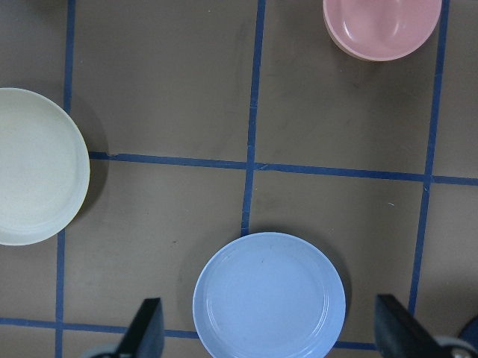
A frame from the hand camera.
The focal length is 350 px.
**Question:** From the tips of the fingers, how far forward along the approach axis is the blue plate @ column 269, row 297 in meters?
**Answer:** approximately 0.308 m

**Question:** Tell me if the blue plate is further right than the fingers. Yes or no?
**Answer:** yes

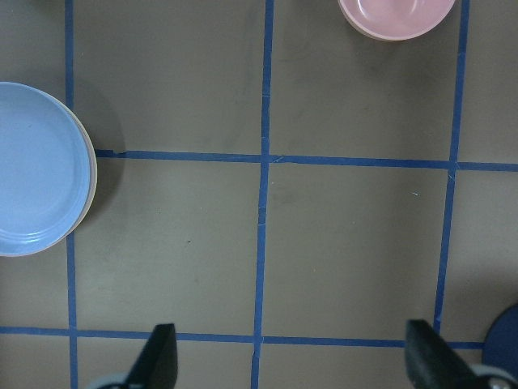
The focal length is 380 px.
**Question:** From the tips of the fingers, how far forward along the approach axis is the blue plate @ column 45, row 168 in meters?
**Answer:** approximately 0.323 m

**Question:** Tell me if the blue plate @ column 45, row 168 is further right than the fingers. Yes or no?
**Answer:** no

